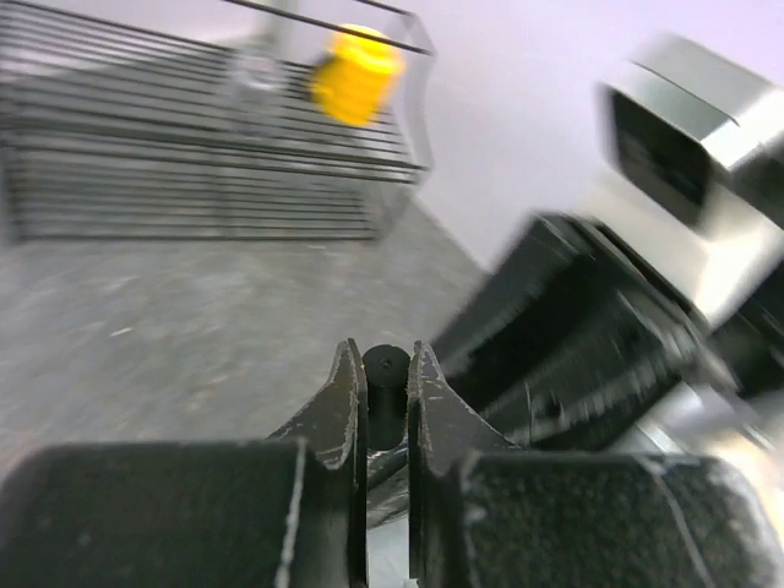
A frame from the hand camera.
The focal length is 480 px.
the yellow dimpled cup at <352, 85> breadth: 8.0 centimeters
